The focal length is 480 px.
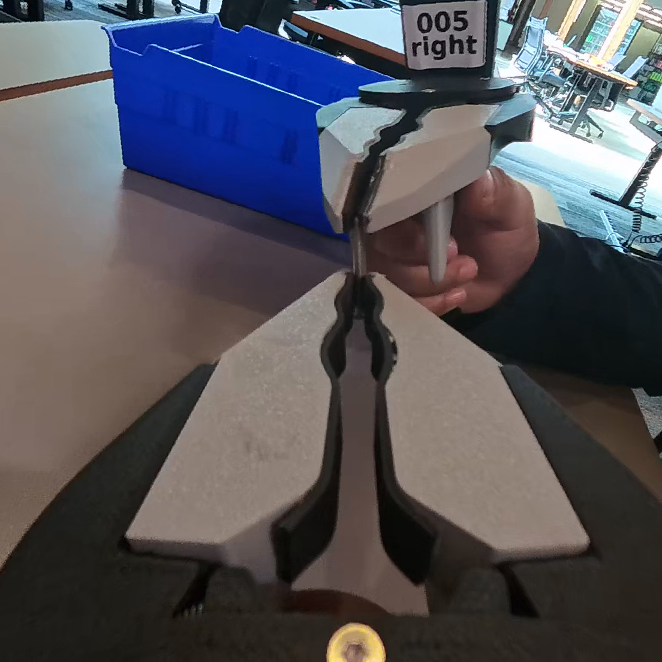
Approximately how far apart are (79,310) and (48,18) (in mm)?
4001

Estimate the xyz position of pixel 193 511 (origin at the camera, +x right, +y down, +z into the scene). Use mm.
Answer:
(-19, 25, 70)

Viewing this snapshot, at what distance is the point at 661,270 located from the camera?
32.5 centimetres

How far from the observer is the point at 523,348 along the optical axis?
331mm

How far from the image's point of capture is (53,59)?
22.46 inches

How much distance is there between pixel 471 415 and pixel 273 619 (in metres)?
0.046

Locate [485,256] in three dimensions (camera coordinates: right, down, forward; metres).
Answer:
(0.084, -0.041, 0.253)

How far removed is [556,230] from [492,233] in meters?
0.092

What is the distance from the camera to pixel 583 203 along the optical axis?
3403 millimetres

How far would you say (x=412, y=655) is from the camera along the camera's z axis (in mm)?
50

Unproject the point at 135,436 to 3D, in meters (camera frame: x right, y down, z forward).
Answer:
(-0.032, 0.017, 0.083)

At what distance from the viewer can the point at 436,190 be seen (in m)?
0.143

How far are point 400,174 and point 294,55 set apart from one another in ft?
1.466

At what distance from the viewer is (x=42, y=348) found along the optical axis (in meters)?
0.245

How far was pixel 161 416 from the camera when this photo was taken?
86 millimetres

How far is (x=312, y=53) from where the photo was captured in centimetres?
49.8
